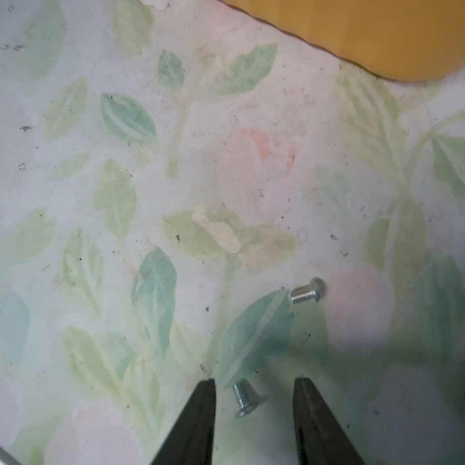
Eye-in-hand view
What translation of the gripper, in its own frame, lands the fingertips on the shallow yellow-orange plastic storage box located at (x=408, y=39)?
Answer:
0.064 m right, then 0.109 m up, then 0.067 m forward
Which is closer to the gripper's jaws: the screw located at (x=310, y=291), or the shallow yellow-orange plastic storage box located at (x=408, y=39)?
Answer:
the screw
